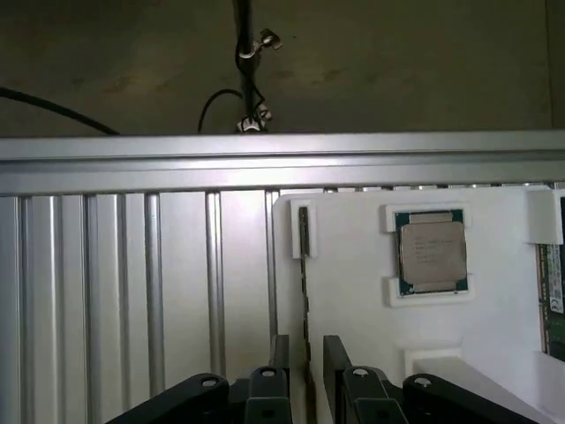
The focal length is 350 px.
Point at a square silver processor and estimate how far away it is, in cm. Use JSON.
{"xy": [433, 246], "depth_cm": 21.7}
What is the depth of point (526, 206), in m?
0.235
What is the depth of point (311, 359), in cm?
22.1
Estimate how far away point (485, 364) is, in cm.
22.9
